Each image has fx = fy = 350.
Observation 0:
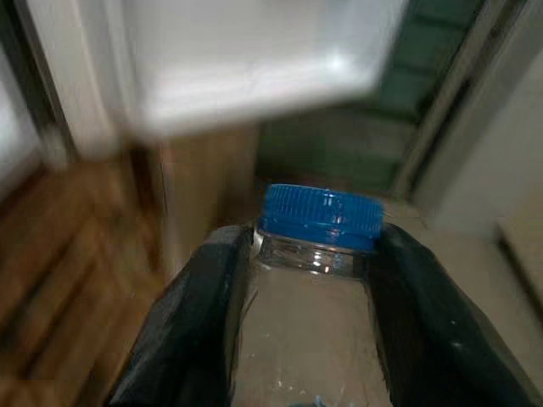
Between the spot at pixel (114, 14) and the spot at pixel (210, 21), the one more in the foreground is the spot at pixel (114, 14).
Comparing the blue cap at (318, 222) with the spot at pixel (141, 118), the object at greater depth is the spot at pixel (141, 118).
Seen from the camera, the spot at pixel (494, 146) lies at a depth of 101.5 centimetres.
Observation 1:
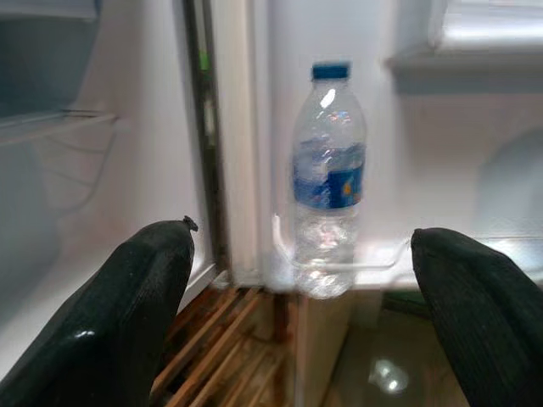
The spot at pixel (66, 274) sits 42.6 centimetres from the camera.
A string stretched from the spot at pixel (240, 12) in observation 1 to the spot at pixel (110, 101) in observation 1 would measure 20.3 centimetres.
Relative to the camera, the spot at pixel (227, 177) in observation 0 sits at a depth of 93.0 centimetres.
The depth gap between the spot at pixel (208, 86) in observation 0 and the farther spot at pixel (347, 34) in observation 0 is 8.0 centimetres.
